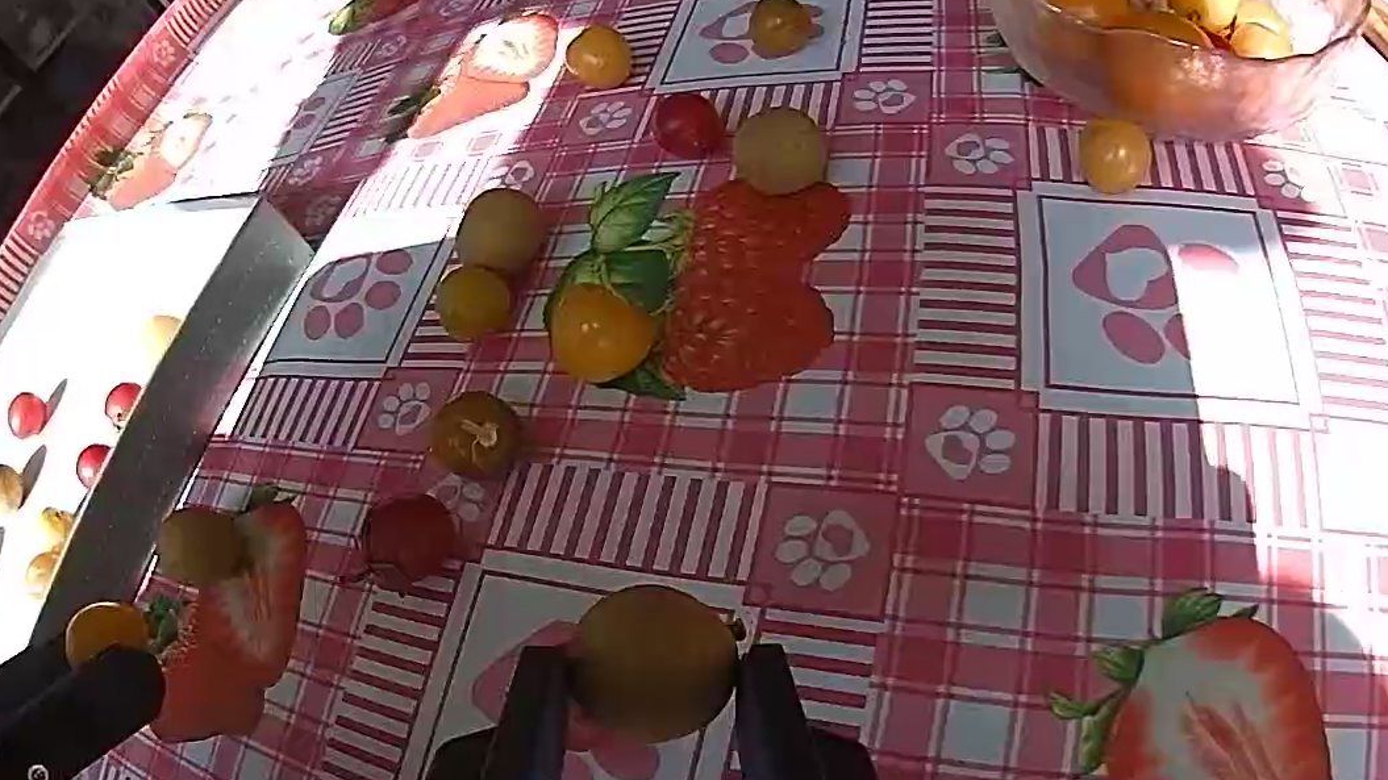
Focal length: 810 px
what is distance of the greenish-yellow fruit at pixel (655, 660) to the camera
(1) 115mm (2) 65mm

(1) 115mm

Planning a pinch grasp on the greenish-yellow fruit at pixel (655, 660): how wide is it, in mm? Roughly is fine.

25mm.

